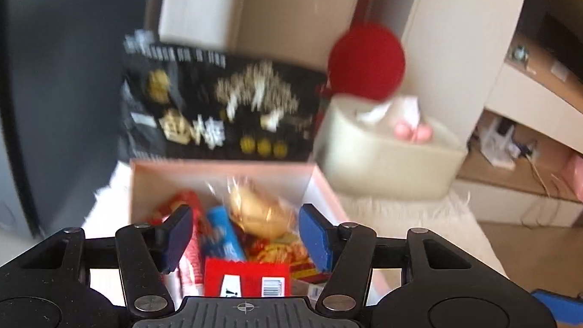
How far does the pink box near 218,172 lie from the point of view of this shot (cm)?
31.7 cm or so.
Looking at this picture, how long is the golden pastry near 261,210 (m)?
Estimated 0.070 m.
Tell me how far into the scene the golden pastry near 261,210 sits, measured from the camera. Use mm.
The camera is 263 mm from the golden pastry near 261,210.
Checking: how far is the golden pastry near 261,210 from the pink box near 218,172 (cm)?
That's roughly 7.2 cm.
